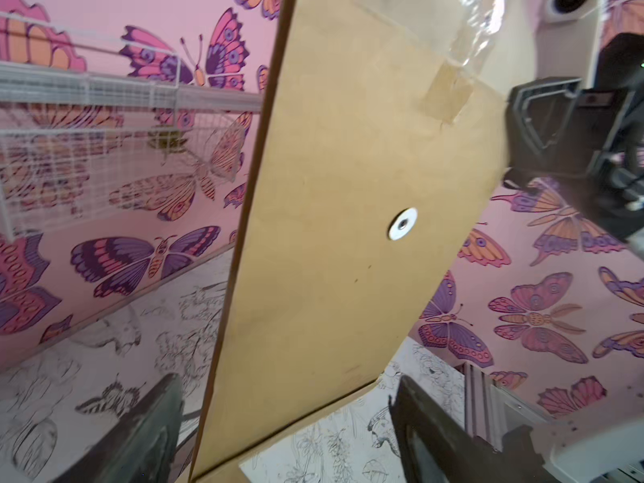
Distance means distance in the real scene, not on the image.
[INFO] Distance (the point at column 185, row 75, the point at column 205, row 187): 23.4 centimetres.
[INFO] the point at column 185, row 75 depth value: 44.3 centimetres.
[INFO] direct distance the point at column 547, row 398–the point at column 370, row 141: 91.3 centimetres.
[INFO] camera-to-point at column 547, row 398 distance: 75.8 centimetres.
[INFO] the point at column 259, row 219 z distance from camera: 11.8 centimetres.
[INFO] the point at column 205, row 187 camera distance: 61.8 centimetres.
